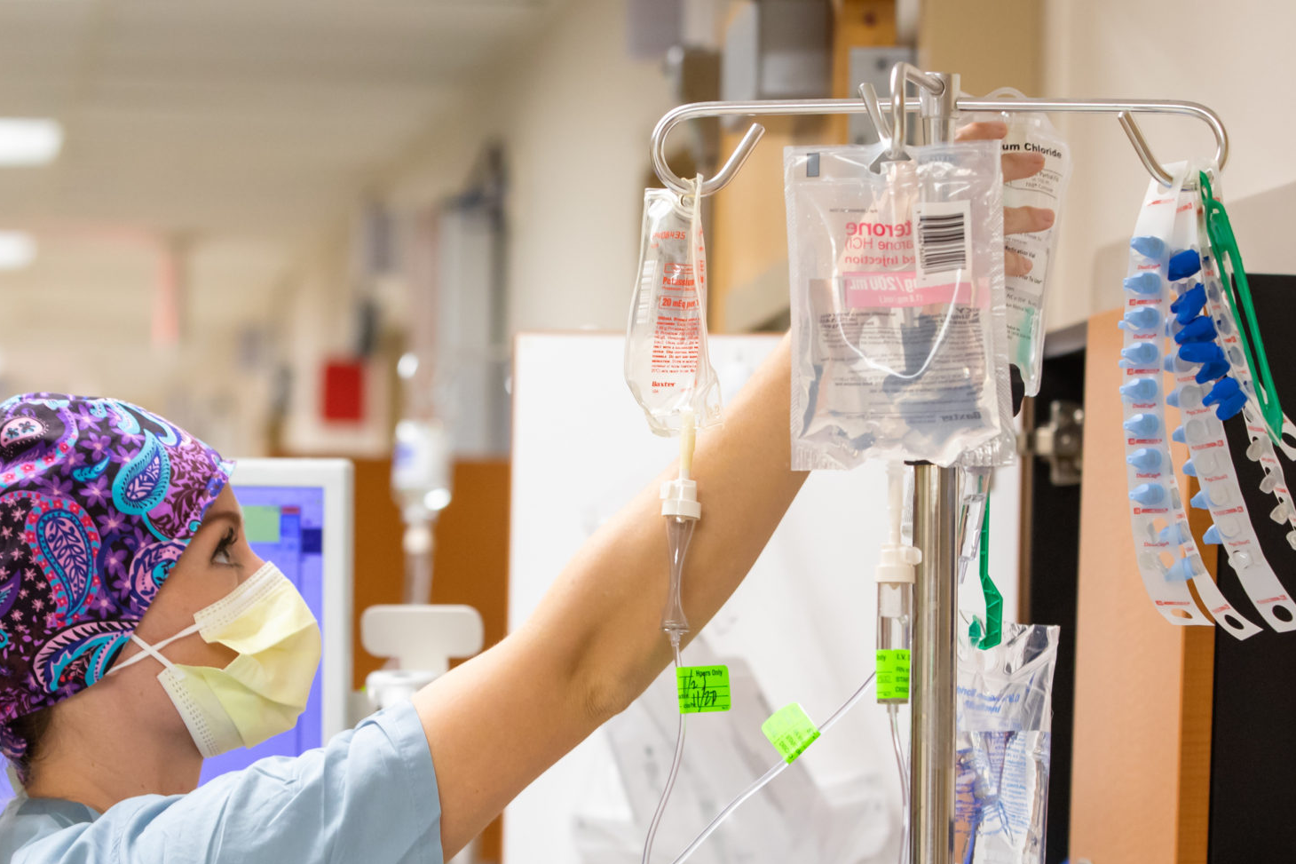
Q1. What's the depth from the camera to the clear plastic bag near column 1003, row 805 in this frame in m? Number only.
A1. 1.75

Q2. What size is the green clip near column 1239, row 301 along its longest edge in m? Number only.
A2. 0.16

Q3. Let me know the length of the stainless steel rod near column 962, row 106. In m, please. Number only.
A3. 0.32

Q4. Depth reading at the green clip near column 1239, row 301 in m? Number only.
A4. 1.63

